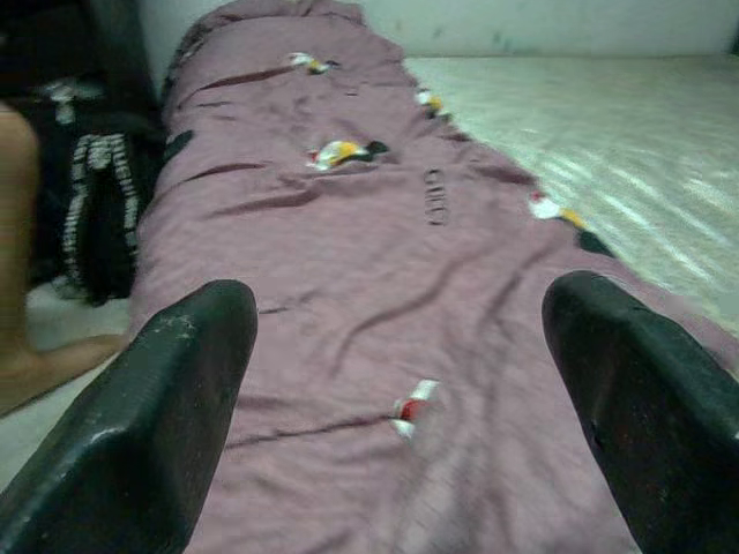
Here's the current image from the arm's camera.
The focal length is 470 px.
Q1. Am I right that the point at (x=490, y=149) is closer to the camera than the point at (x=480, y=226), or not? Write 1 for yes and 0 for no.
A1. 0

Q2. How far off is the point at (x=131, y=62) from whoever took this picture, in inches?
A2. 40.3 inches

Q3. Pick the farther one: the point at (x=469, y=358) or the point at (x=53, y=59).
A3. The point at (x=53, y=59)

Q4. Distance of the point at (x=636, y=233) from the lens, in inches?
A4. 23.2 inches

Q5. i need the depth for the point at (x=693, y=509)
In inches, please.
A5. 2.4 inches

